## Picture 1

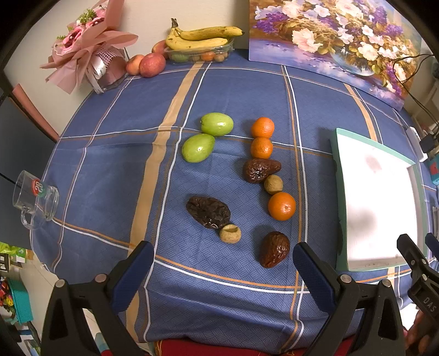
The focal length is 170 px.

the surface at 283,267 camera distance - 0.19m
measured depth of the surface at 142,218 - 0.22m
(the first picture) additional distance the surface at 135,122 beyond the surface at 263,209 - 0.07m
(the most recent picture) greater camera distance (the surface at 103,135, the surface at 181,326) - the surface at 103,135
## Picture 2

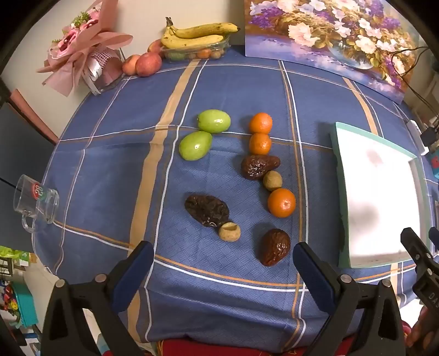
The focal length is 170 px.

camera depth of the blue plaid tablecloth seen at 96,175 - 0.25m
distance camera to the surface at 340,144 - 0.23m
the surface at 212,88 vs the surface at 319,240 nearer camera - the surface at 319,240
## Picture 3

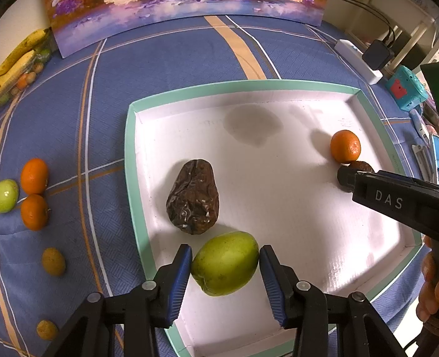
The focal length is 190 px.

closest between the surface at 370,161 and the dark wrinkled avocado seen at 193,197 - the dark wrinkled avocado seen at 193,197
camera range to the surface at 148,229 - 0.13m
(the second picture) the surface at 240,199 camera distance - 0.22m
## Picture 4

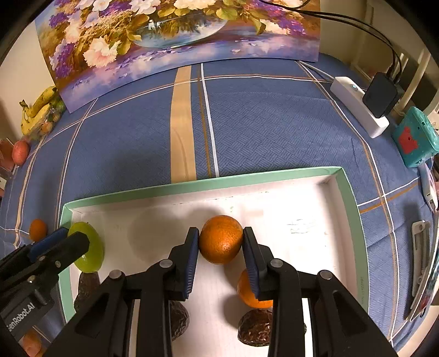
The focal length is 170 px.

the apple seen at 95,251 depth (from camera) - 0.12m
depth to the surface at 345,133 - 0.16m
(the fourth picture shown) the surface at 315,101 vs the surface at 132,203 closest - the surface at 132,203
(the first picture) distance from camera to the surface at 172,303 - 0.18m
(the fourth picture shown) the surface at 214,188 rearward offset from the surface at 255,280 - 0.06m
